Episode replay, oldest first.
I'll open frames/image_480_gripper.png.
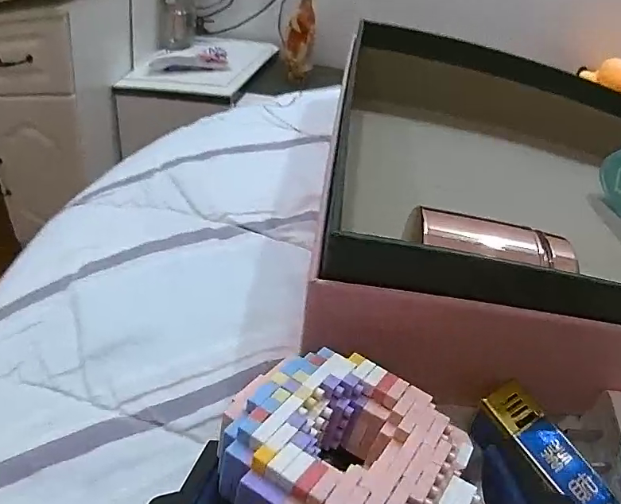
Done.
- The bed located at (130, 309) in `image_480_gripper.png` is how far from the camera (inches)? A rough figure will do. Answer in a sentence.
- The bed located at (130, 309) in `image_480_gripper.png` has a depth from the camera of 6 inches.
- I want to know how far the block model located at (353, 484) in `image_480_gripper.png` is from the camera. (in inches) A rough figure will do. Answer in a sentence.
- Looking through the camera, the block model located at (353, 484) in `image_480_gripper.png` is about 3 inches away.
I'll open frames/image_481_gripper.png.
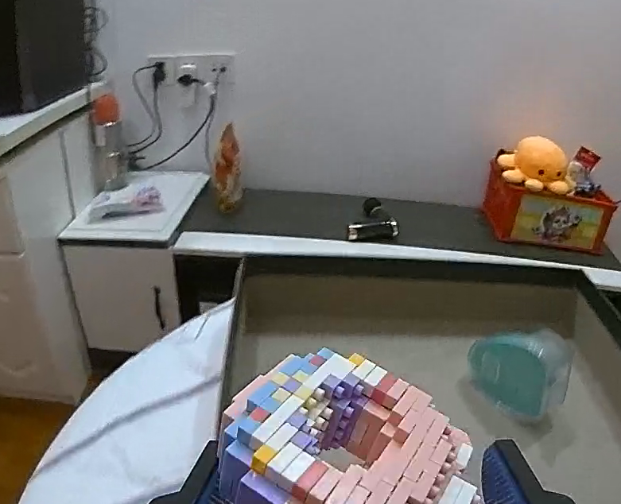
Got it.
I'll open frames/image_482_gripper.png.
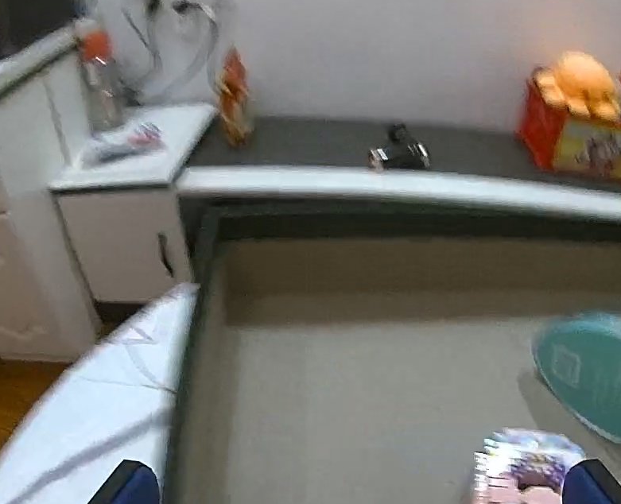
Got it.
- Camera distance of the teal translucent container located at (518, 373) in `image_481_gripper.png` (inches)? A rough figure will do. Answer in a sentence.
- The distance from the camera to the teal translucent container located at (518, 373) in `image_481_gripper.png` comes out to 11 inches.
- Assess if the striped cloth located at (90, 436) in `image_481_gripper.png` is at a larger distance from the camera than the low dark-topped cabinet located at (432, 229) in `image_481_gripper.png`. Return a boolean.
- false
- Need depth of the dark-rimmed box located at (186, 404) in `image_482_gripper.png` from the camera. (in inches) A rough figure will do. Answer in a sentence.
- Along the camera's viewing axis, the dark-rimmed box located at (186, 404) in `image_482_gripper.png` is 7 inches out.
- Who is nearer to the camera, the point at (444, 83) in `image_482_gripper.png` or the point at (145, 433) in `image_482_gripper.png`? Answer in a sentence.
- Between the point at (444, 83) in `image_482_gripper.png` and the point at (145, 433) in `image_482_gripper.png`, the one closer to the camera is the point at (145, 433) in `image_482_gripper.png`.
